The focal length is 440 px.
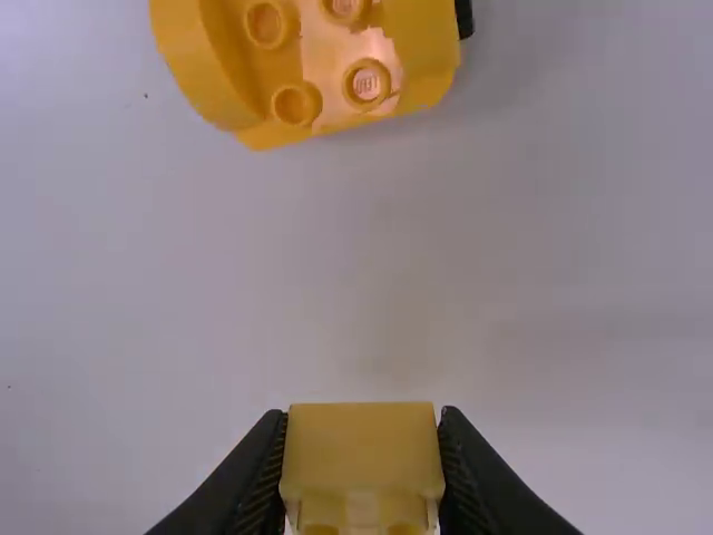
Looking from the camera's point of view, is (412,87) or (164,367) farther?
(164,367)

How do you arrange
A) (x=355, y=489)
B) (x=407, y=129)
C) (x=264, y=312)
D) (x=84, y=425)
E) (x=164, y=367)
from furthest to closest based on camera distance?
(x=84, y=425) → (x=164, y=367) → (x=264, y=312) → (x=407, y=129) → (x=355, y=489)

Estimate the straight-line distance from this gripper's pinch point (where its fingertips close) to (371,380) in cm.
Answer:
6.0

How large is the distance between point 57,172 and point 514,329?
152 mm

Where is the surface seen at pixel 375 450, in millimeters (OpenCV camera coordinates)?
(4, 35, 86)

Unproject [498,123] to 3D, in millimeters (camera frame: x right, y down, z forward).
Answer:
(35, -37, 107)

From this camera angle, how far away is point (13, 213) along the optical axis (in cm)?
14.9

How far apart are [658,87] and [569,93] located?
19mm

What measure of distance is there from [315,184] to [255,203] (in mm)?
20

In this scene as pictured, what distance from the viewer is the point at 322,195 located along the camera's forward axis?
4.92 inches

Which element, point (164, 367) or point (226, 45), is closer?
point (226, 45)

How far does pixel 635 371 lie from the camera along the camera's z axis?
0.133 m

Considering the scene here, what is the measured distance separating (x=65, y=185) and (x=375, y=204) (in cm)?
10.1

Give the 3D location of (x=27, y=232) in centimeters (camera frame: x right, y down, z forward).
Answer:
(-11.6, -1.4, 15.2)

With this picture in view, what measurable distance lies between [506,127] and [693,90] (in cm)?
4.0

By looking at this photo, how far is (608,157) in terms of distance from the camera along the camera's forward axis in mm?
106

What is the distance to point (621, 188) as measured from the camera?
0.358 ft

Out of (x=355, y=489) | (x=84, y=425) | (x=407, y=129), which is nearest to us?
(x=355, y=489)

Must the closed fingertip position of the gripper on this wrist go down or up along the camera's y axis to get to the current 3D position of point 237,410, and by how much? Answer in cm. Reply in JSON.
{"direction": "down", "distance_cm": 2.1}

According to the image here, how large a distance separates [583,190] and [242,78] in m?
0.086

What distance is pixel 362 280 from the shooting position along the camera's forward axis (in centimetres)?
13.6

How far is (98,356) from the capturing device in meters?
0.176

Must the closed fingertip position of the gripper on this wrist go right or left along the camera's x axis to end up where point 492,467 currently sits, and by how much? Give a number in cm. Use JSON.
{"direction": "right", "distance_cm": 2.0}

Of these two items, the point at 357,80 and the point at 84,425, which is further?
the point at 84,425

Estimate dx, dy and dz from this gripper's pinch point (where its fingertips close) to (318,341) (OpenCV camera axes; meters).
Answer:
(-0.014, -0.011, 0.056)

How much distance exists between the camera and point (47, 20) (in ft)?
0.380

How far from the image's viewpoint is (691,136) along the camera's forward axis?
101 mm
